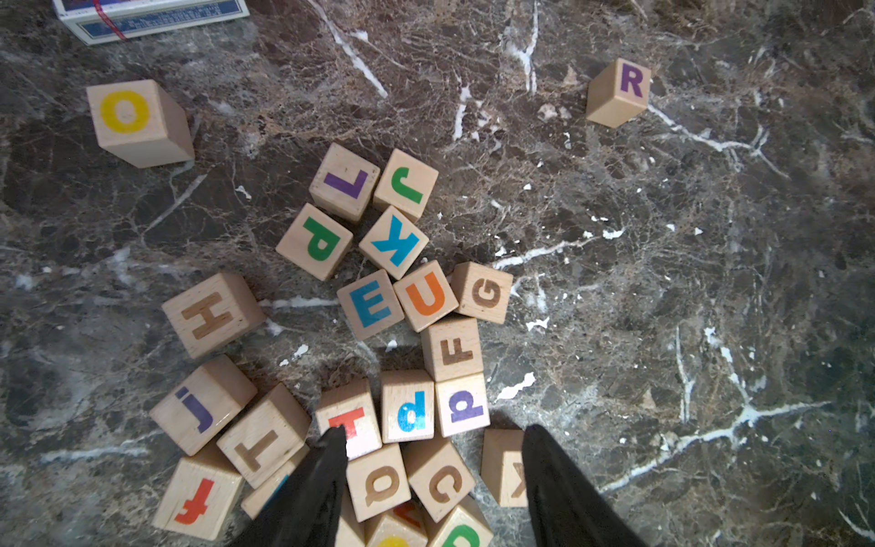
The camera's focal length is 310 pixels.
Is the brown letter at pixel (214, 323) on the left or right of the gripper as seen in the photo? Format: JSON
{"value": "left"}
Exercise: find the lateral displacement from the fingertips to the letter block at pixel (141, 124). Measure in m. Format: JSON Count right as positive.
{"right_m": -0.143}
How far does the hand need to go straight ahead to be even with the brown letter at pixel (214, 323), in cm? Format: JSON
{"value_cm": 6.1}
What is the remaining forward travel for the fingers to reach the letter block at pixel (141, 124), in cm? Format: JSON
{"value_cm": 10.3}
